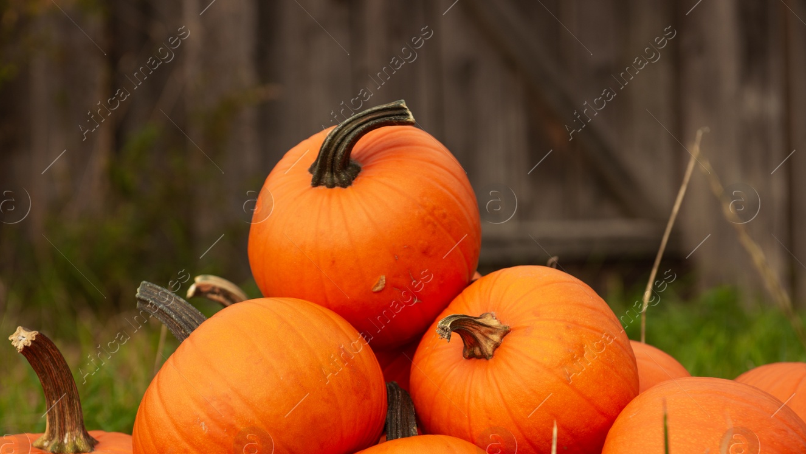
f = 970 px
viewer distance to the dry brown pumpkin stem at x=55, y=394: 31 inches
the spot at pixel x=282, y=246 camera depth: 31 inches
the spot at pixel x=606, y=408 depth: 28 inches
